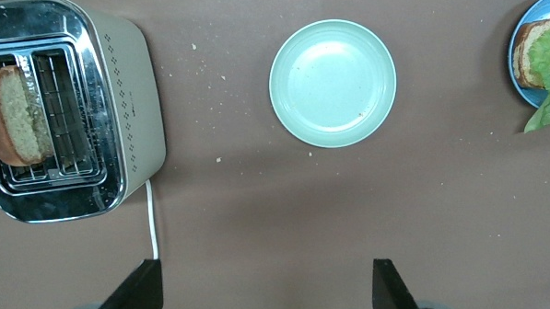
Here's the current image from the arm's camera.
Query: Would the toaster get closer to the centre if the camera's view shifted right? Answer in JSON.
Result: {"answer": "no"}
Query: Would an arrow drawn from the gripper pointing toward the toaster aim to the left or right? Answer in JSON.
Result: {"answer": "left"}
